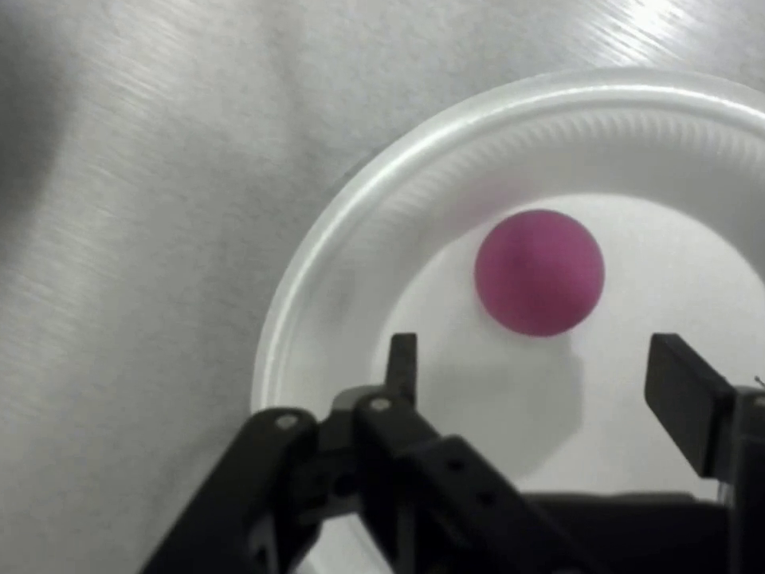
Operator: Width across the purple ball, please. Roughly is fine.
Robot: 4 centimeters.
Operator: What is the distance between the camera and the plate? Roughly is fine.
Robot: 17 centimeters.
